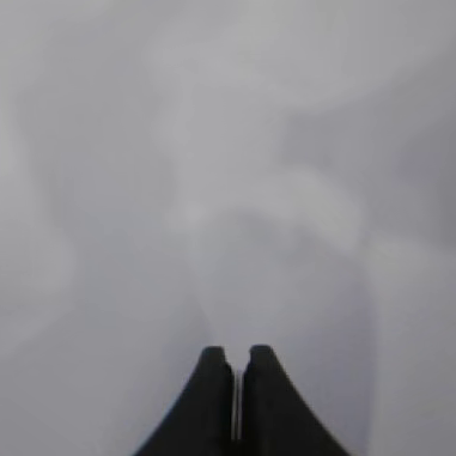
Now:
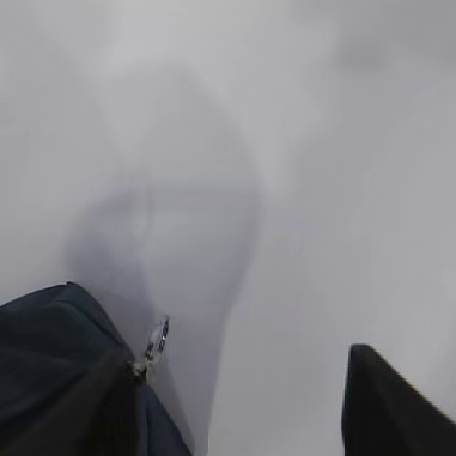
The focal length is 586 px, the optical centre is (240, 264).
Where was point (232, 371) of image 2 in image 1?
out of view
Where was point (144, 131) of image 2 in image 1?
[223, 232]
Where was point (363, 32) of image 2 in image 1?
out of view
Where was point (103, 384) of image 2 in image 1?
on the gripper
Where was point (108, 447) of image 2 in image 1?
on the gripper
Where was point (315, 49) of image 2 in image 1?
[407, 86]
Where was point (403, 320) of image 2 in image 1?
out of view
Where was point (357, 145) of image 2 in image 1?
out of view
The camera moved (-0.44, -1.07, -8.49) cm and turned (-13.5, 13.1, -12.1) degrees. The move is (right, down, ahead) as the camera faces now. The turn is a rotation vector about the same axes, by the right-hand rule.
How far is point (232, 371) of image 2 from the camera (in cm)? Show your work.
Match in image 1: out of view, so can't triangulate
Estimated depth ≈ 34.3 cm
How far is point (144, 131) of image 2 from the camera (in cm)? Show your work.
Match in image 1: (223, 232)
Lens distortion: small
Corrected for the turn = (223, 232) rotated by (13.5, -13.1, 12.1) degrees = (105, 68)
Shift in y = 68 - 131 = -63 px
Pixels from centre = 68 - 264 = -196 px
Depth = (focal length * move down - pixels from centre * move ahead) / shift = (586 * (-1.07) - (-196) * (-8.49)) / (-63) = (-627.02 - 1664.04) / (-63) = -2291.06 / (-63) = 36.4 cm
